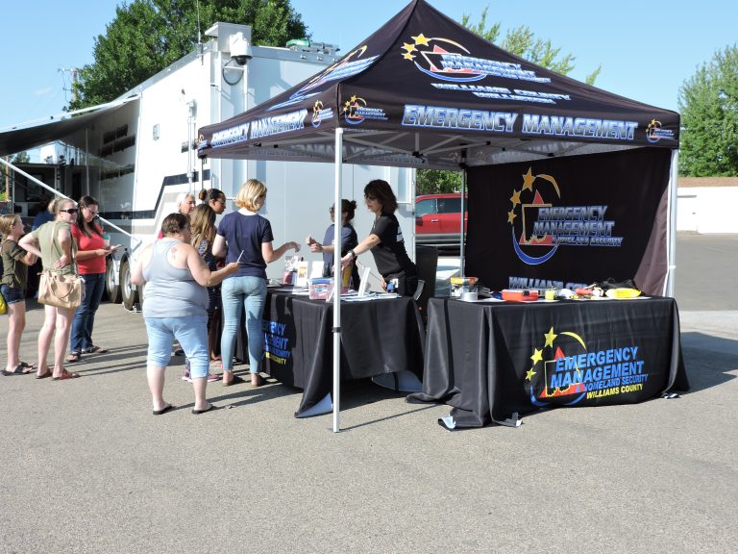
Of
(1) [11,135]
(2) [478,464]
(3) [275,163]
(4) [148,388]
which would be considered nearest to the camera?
(2) [478,464]

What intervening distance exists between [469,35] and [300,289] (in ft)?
9.35

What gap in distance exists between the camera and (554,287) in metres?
7.82

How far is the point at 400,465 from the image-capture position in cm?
445

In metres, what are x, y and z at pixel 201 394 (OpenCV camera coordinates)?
(-1.26, 0.89, 5.54)

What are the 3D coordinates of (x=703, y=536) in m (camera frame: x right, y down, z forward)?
(1.58, 1.22, 3.47)

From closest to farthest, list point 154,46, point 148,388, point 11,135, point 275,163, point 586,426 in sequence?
point 586,426, point 148,388, point 275,163, point 11,135, point 154,46

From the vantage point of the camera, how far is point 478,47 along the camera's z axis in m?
6.67

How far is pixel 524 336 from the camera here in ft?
18.0

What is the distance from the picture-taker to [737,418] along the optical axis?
5.56 m

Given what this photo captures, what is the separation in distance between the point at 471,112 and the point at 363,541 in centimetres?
319

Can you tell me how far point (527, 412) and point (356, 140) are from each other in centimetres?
312

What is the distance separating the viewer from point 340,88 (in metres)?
4.91

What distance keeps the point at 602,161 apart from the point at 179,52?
74.6 ft

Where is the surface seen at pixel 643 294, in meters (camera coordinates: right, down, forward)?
(2.42, 0.16, 6.48)

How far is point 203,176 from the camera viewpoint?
8.60m

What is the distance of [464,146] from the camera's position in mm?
8125

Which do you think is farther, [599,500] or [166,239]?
[166,239]

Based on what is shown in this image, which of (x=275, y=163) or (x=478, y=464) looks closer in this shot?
(x=478, y=464)

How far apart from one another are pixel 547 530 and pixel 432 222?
1677cm

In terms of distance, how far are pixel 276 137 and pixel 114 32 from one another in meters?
25.2

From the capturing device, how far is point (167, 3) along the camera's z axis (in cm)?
2722

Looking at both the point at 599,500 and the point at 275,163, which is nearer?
the point at 599,500
